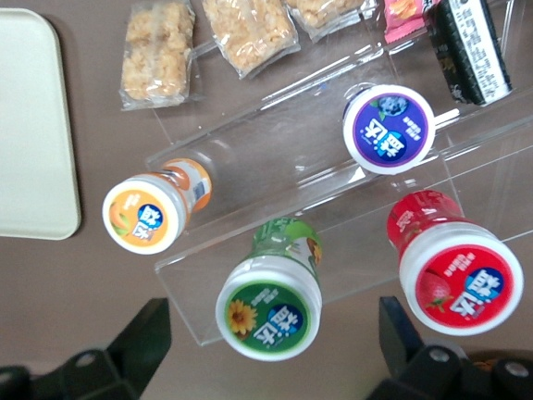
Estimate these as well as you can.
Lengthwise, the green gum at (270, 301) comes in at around 9.2 centimeters.
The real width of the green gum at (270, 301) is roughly 5.1 centimeters.
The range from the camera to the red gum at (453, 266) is 16.8 centimeters.
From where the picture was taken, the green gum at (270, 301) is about 18.2 centimeters away.
